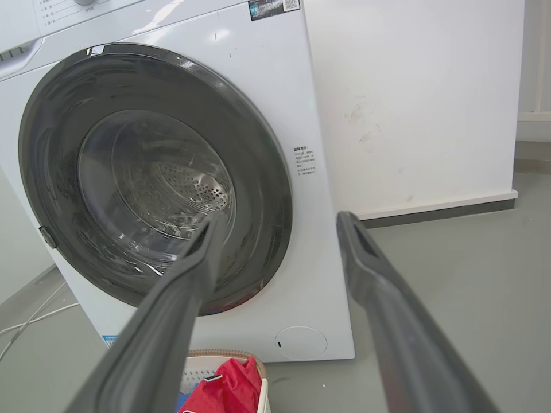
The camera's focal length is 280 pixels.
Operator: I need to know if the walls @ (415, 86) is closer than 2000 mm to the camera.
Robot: yes
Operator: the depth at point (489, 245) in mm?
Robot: about 903 mm
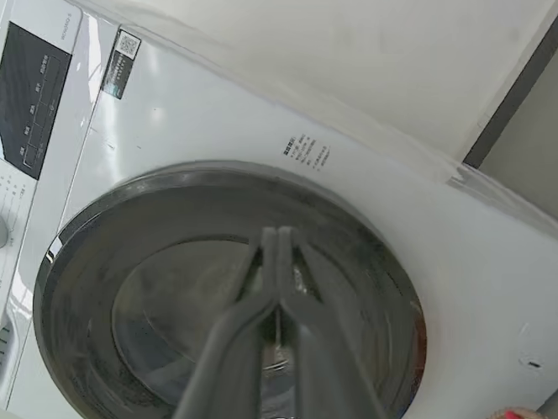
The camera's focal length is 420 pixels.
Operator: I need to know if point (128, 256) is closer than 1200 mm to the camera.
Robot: yes
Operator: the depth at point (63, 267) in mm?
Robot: about 471 mm
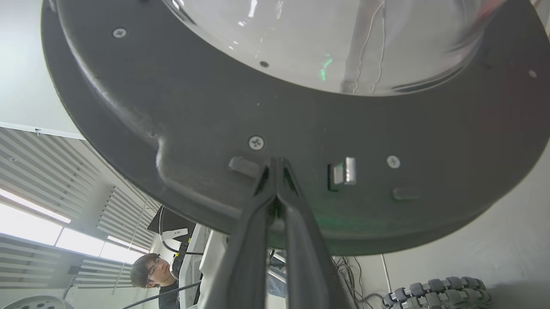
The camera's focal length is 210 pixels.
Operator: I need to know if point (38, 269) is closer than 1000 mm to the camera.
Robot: no
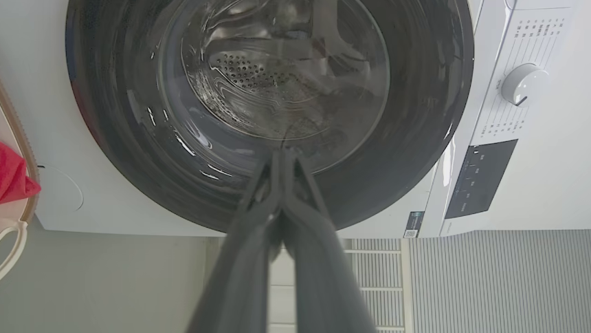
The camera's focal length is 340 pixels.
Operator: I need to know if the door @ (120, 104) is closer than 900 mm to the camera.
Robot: yes
